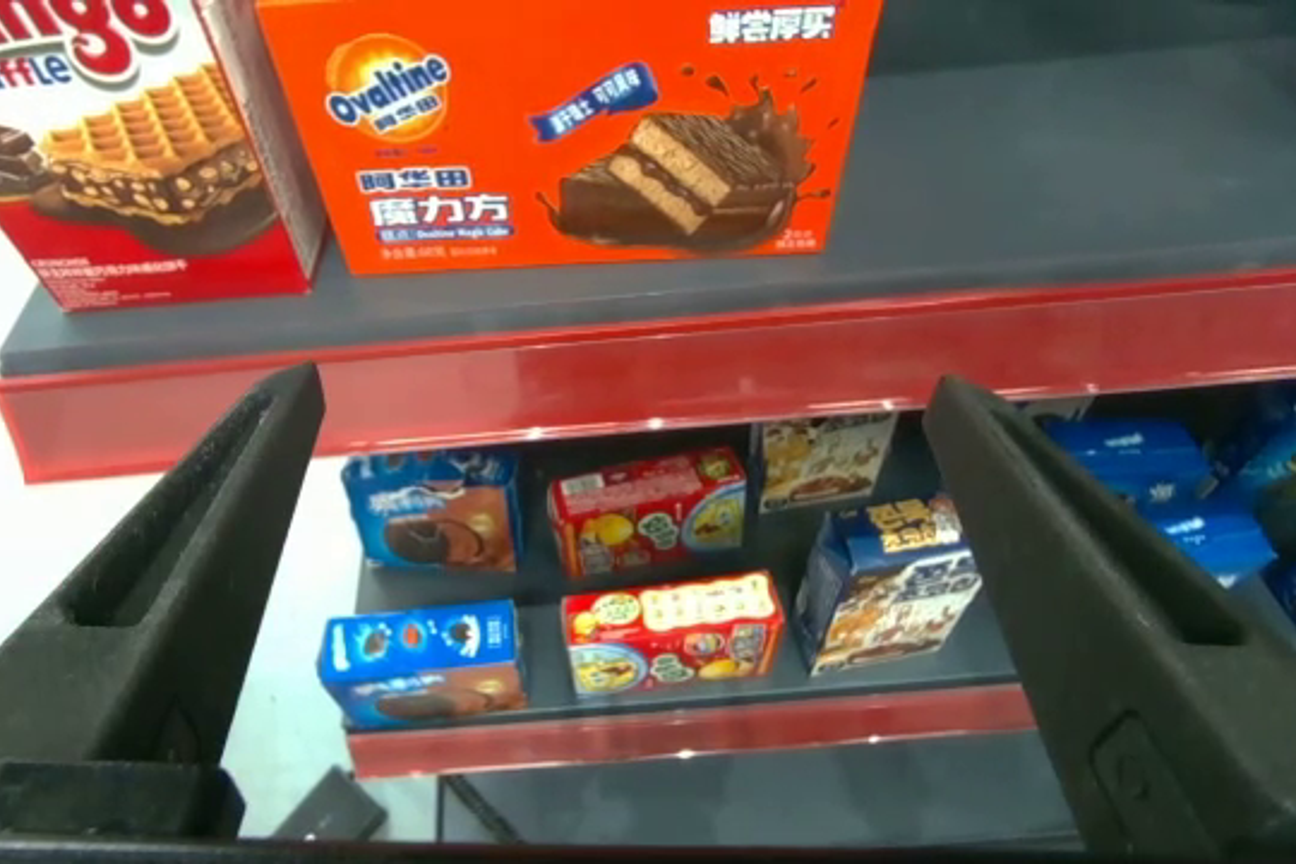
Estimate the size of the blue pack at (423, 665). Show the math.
True size ~ 12.2 cm
Edge pixels: (321, 676), (519, 656)
Apparent size = sqrt((519 - 321)**2 + (676 - 656)**2) = 199 px
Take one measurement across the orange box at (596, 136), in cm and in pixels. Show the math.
True size ~ 15.4 cm
Edge pixels: (303, 136), (848, 136)
Apparent size = 848 - 303 = 545 px
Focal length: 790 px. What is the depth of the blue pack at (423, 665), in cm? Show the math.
Distance from the camera = focal length * true size / apparent size = 790 * 12.2 / 199 = 48.4 cm
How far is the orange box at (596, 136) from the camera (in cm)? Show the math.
Distance from the camera = focal length * true size / apparent size = 790 * 15.4 / 545 = 22.3 cm
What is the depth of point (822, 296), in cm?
23.7
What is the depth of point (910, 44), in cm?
31.8
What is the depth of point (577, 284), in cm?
24.6
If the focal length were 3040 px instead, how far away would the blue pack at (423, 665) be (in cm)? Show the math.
Distance from the camera = focal length * true size / apparent size = 3040 * 12.2 / 199 = 186.4 cm
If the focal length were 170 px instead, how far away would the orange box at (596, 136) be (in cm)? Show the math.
Distance from the camera = focal length * true size / apparent size = 170 * 15.4 / 545 = 4.8 cm
